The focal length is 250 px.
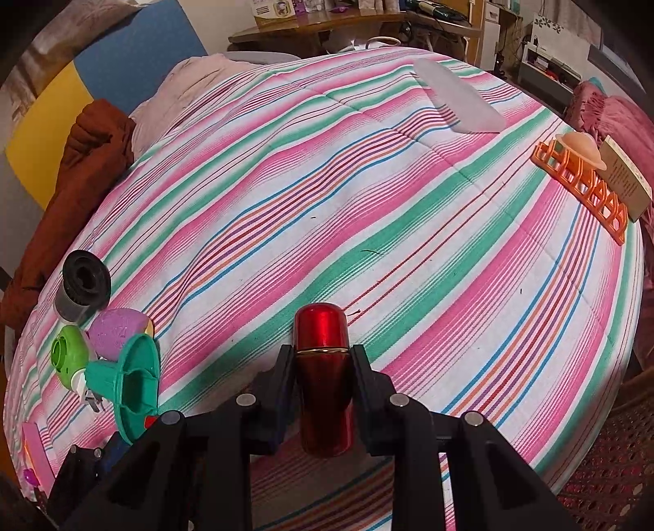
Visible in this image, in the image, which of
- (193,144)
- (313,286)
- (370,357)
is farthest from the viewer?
(193,144)

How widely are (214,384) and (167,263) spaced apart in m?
0.107

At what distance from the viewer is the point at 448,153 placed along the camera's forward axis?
171 millimetres

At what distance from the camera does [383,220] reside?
0.156 meters

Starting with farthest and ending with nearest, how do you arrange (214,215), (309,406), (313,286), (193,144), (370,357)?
(193,144)
(214,215)
(313,286)
(370,357)
(309,406)

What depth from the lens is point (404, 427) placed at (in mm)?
63

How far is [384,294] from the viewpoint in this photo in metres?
0.138

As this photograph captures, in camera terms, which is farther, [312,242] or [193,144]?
[193,144]

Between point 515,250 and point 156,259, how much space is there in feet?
0.911

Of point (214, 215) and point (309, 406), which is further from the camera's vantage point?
point (214, 215)

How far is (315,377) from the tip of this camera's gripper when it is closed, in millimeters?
26

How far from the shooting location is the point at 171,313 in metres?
0.159

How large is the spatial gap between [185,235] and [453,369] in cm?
21.2

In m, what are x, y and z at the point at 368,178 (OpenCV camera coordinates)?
(0.035, -0.078, 0.171)

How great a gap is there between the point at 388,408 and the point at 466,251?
11.3cm

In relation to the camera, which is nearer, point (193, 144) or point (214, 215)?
point (214, 215)

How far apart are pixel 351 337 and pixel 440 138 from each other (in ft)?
0.626

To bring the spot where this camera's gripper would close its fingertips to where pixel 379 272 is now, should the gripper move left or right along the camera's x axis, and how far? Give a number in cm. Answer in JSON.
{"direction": "right", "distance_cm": 3.3}

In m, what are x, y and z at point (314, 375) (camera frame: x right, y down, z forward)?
(-0.003, 0.039, 0.104)

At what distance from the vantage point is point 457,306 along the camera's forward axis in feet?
0.416

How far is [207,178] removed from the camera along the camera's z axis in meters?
0.205

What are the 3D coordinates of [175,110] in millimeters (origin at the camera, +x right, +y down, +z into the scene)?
(-268, -321, 318)

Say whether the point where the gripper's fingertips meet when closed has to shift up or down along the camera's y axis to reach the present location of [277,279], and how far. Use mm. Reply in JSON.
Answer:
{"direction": "up", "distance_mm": 40}

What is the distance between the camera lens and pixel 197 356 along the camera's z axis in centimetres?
14.1

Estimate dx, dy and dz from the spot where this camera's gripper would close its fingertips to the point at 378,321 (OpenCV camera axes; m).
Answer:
(0.030, -0.017, 0.004)

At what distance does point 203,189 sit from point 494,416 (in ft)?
0.909

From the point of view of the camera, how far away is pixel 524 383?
100 millimetres
